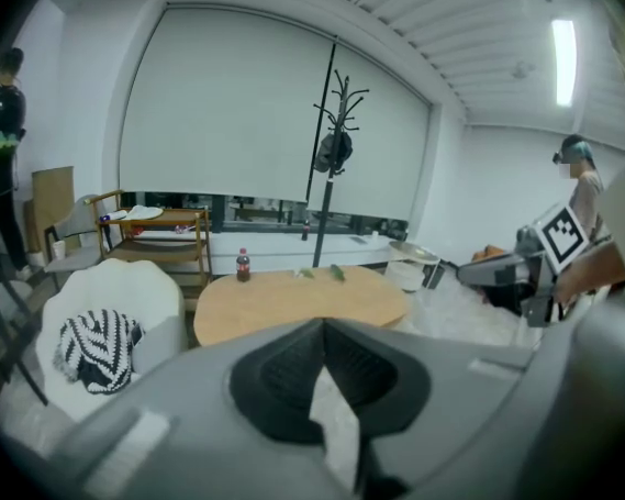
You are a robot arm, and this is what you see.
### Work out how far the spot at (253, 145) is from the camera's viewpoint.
122.3 centimetres.

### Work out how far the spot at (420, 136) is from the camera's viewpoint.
183.7 centimetres.

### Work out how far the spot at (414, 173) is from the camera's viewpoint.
204.8 centimetres.

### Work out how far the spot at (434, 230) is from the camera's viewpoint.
243.9 centimetres.

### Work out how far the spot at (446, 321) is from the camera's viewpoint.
128.2 centimetres.

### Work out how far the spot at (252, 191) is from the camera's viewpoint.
138.9 centimetres.

